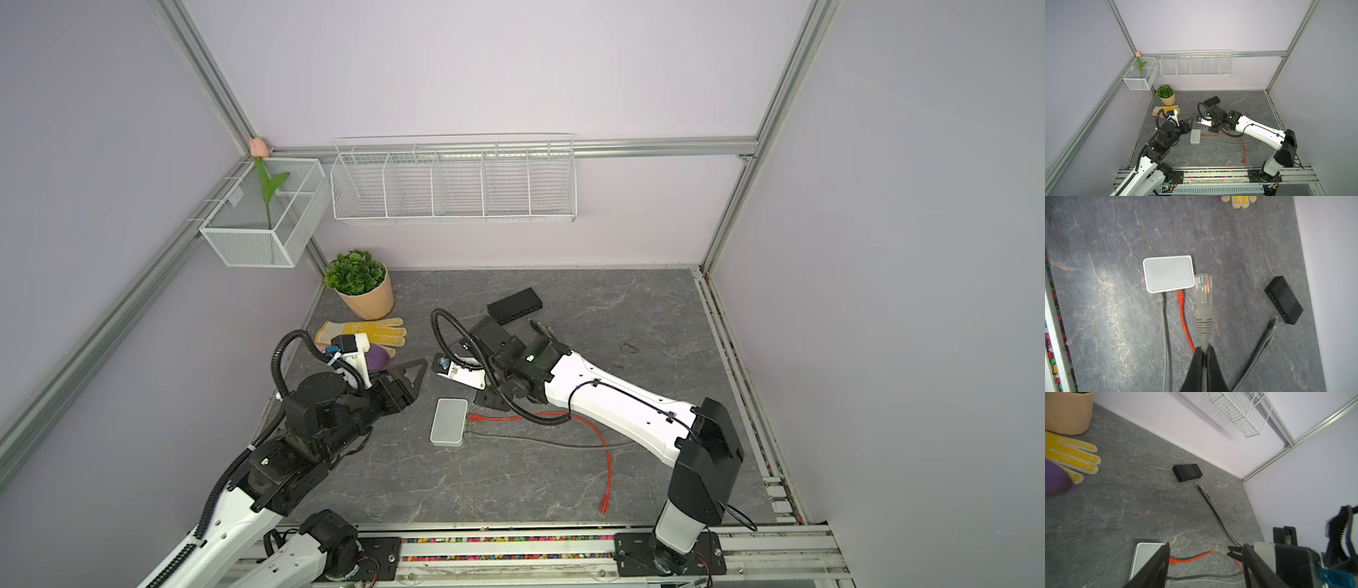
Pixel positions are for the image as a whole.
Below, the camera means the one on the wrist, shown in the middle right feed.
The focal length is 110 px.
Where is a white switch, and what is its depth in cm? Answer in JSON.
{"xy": [1168, 273], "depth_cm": 24.2}
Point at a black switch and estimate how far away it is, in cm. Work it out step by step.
Pixel: (1283, 300)
Edge pixels: (1272, 280), (1297, 320)
Size in the image = √((1297 - 1272)² + (320 - 280)²) = 47 px
Actual size ≈ 14.6 cm
Distance from the camera = focal length · actual size / size in the image = 110 · 14.6 / 47 = 34.2 cm
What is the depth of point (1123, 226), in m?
0.238
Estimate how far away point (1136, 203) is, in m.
0.247
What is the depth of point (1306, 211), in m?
0.405
